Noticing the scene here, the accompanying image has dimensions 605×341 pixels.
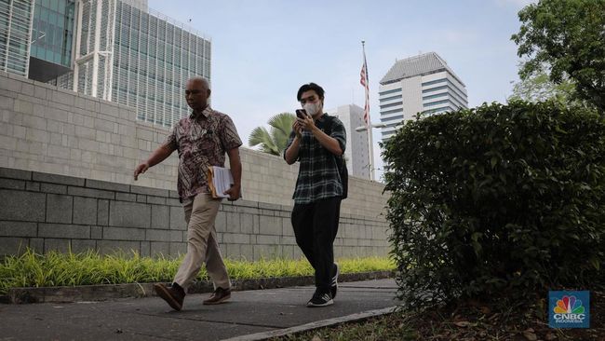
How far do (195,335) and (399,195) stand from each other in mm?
1580

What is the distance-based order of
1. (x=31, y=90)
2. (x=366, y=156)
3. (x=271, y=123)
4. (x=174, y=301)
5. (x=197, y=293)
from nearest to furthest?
(x=174, y=301), (x=197, y=293), (x=31, y=90), (x=271, y=123), (x=366, y=156)

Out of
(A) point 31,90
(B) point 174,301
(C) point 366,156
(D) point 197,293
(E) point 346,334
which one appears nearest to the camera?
(E) point 346,334

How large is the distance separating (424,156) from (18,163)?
25.1 ft

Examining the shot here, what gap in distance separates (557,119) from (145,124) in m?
8.25

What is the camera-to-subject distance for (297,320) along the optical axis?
3.46 meters

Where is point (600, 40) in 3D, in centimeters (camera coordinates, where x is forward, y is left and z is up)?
(1694, -1041, 453)

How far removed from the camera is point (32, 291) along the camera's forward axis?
4758 mm

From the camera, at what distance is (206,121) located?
176 inches

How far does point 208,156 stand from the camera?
173 inches

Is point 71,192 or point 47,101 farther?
point 47,101

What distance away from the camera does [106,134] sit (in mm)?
9422

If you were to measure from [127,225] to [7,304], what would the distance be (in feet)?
7.97

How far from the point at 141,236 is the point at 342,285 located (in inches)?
125

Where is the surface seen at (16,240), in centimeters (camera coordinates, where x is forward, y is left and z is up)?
(556, 328, -81)

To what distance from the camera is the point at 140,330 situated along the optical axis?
3084 mm

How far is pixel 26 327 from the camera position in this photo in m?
3.18

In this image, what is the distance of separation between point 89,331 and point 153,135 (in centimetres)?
736

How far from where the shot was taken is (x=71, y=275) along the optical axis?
5.25m

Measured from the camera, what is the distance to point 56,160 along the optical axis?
8.73 m

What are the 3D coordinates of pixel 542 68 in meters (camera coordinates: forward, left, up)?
(19.92, -9.84, 4.18)

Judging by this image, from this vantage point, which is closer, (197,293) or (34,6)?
(197,293)

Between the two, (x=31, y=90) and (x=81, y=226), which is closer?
(x=81, y=226)
